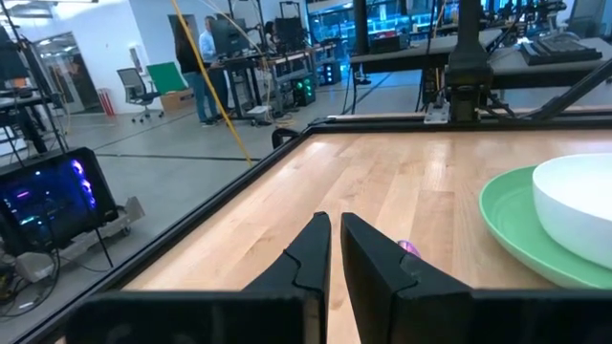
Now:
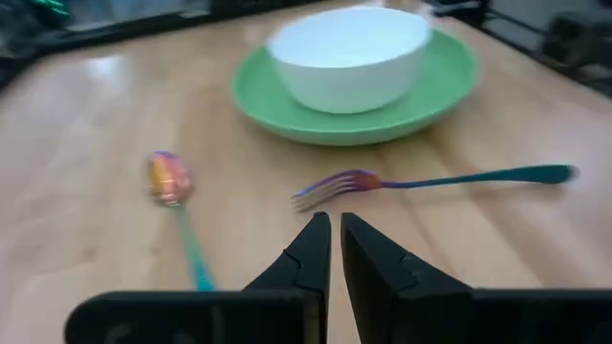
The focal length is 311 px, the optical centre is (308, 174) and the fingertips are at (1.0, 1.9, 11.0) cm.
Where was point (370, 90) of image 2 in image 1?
out of view
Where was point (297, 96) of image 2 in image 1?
[546, 227]
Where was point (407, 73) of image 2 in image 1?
out of view
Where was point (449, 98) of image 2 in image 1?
out of view
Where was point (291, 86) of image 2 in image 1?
[542, 215]
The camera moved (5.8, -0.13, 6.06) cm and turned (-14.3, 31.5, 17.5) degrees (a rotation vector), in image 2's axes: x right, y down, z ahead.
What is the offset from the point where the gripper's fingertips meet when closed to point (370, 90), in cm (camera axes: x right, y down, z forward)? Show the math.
In image 1: out of view, so can't triangulate
Depth: about 28.0 cm
Right of the camera = (x - centre x) * depth / focal length = (370 - 308) * 28.0 / 311 = 5.6 cm
Down from the camera = (y - centre y) * depth / focal length = (90 - 174) * 28.0 / 311 = -7.6 cm
From the fingertips = (right, down, depth) - fingertips = (5.6, -7.6, 28.0) - (1.0, 1.9, 11.0) = (4.6, -9.5, 17.0) cm
If I closed now, would that point be between the fingertips? no
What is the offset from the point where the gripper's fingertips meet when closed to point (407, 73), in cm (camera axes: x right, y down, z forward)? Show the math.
In image 1: out of view, so can't triangulate
Depth: about 28.0 cm
Right of the camera: about 9.0 cm
Down from the camera: about -9.3 cm
From the fingertips = (right, down, depth) - fingertips = (9.0, -9.3, 28.0) - (1.0, 1.9, 11.0) = (8.0, -11.2, 17.0) cm
If I closed now, would that point be between the fingertips? no
